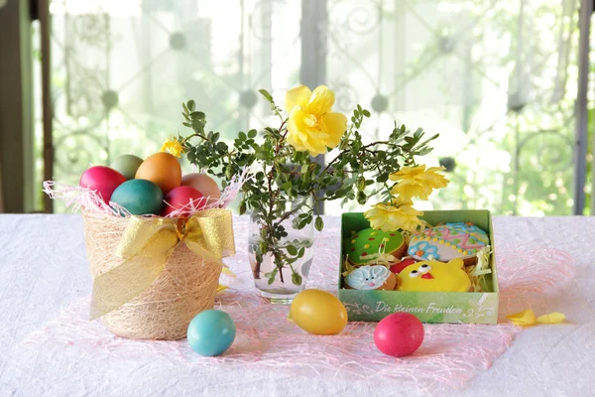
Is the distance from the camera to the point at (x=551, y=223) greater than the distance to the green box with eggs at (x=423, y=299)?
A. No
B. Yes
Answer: B
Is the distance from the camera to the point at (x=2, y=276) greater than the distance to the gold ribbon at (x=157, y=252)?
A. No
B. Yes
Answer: B
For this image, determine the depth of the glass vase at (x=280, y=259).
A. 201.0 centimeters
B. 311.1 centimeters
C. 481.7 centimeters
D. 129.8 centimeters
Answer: D
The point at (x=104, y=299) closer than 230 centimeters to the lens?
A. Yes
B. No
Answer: A
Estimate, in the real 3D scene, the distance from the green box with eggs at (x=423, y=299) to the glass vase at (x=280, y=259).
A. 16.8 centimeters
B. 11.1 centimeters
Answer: A
